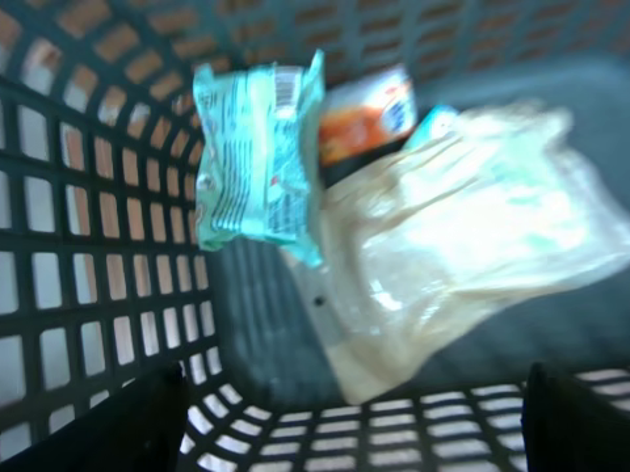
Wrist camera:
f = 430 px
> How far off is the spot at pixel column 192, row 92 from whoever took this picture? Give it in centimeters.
It's 29.2 centimeters away.
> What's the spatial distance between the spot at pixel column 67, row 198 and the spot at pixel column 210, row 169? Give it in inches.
They're about 2.9 inches apart.
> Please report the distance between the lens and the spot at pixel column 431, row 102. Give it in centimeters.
About 33.1 centimeters.
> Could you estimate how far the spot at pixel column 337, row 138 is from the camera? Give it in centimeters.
About 31.1 centimeters.
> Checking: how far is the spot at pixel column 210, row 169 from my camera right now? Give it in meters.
0.247 meters, roughly.
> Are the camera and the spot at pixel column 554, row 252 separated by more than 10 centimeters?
Yes.
